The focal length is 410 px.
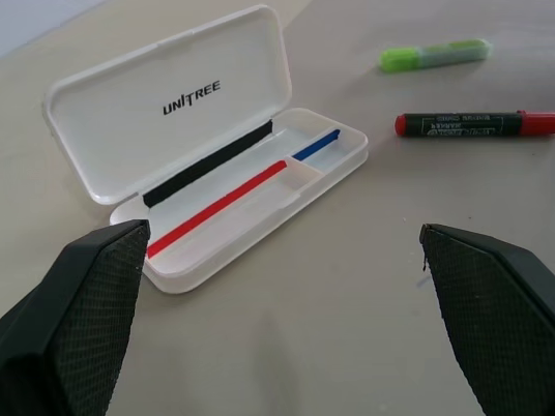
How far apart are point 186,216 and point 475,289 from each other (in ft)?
0.68

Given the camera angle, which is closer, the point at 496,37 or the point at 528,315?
the point at 528,315

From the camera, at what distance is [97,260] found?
0.07 meters

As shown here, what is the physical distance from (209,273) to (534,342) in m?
0.18

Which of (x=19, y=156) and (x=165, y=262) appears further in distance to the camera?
(x=19, y=156)

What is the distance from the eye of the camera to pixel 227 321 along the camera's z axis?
0.21 meters

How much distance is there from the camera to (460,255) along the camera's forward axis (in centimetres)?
8.7

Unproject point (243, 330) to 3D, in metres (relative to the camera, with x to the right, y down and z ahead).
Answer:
(-0.017, 0.063, 0.209)

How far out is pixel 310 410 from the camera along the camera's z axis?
0.582ft

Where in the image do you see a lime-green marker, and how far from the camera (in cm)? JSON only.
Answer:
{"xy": [435, 54], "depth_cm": 39.2}

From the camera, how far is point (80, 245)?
0.242 feet

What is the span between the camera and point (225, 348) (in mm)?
203

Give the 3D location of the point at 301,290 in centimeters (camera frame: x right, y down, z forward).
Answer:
(1.3, 4.5, 22.6)

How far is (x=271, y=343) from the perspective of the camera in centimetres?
20.3

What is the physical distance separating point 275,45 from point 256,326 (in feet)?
0.62

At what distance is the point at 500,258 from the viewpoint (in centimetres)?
7.5

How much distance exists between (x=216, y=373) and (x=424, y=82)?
31.3 cm

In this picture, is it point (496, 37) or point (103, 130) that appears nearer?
point (103, 130)
